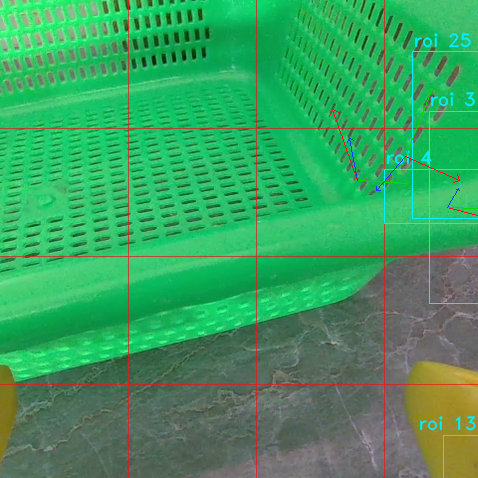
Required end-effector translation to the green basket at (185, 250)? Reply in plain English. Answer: 0.004 m to the left, 0.039 m up and 0.007 m back.
